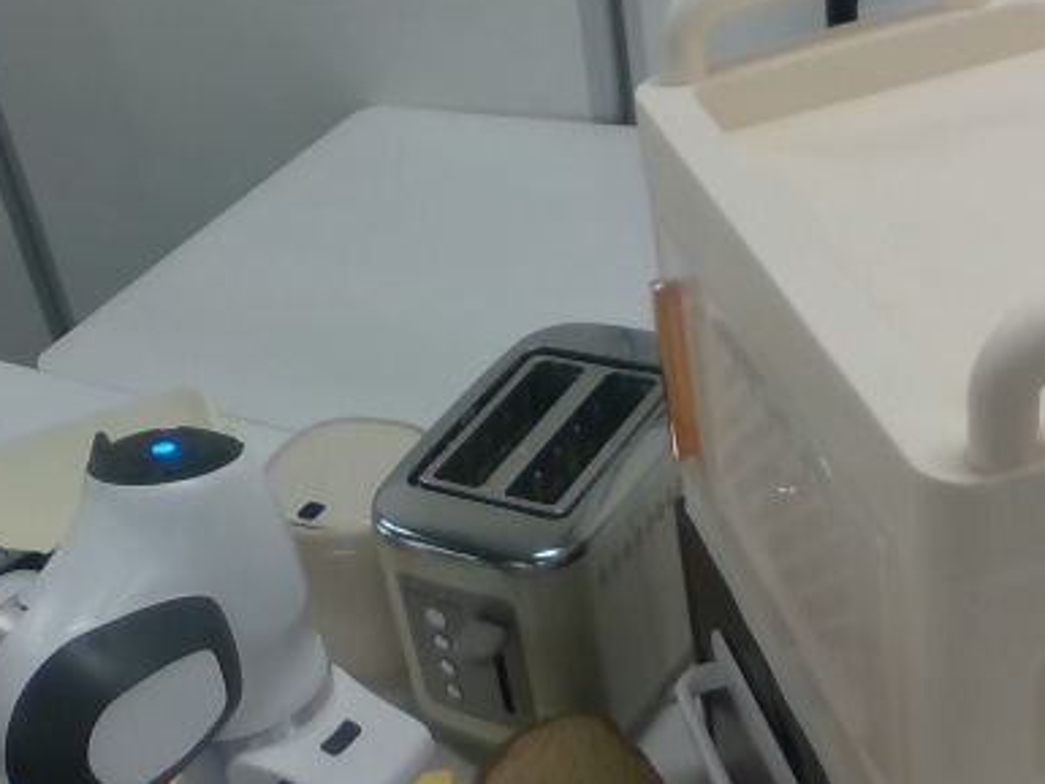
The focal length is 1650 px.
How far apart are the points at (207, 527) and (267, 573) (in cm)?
4.0
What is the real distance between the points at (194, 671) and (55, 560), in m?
0.075
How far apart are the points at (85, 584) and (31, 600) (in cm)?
2.5
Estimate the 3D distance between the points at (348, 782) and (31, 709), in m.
0.154
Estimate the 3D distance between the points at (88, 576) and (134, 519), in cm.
3.0
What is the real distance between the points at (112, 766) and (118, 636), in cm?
5.2
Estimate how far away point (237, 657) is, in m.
0.714
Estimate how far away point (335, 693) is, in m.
0.765
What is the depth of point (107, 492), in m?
0.693
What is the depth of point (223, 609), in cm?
70.4
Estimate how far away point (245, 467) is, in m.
0.708
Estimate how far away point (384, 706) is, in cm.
76.1
